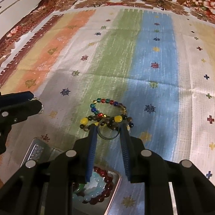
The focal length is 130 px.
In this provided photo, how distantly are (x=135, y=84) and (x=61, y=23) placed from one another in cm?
47.3

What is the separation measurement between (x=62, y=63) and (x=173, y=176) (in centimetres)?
36.9

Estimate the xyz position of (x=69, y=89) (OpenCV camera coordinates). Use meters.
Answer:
(-0.089, -0.041, 0.302)

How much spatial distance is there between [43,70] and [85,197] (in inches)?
13.48

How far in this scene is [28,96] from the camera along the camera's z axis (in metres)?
0.14

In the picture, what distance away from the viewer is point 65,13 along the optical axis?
0.55 meters

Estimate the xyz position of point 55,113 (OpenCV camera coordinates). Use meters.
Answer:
(-0.114, 0.015, 0.275)

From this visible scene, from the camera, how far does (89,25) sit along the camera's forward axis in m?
0.44

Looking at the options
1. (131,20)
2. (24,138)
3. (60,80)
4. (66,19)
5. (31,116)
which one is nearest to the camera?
(24,138)

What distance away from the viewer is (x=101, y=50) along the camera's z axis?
0.35m

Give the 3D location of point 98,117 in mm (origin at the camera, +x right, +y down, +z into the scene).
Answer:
(-18, 19, 260)

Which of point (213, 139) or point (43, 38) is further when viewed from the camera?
point (43, 38)

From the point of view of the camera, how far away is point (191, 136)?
21.0 centimetres

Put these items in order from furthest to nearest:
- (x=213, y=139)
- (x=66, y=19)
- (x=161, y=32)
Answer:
(x=66, y=19) > (x=161, y=32) > (x=213, y=139)

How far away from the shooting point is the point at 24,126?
0.867 ft

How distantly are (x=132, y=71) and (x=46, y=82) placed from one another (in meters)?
0.22

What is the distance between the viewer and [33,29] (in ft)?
1.74

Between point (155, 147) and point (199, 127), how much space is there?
4.01 inches

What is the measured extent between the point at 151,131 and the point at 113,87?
0.407 ft

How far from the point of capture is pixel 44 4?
0.69 meters

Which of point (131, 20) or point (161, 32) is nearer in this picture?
point (161, 32)

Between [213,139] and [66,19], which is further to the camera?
[66,19]

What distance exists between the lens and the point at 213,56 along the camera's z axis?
0.951 ft
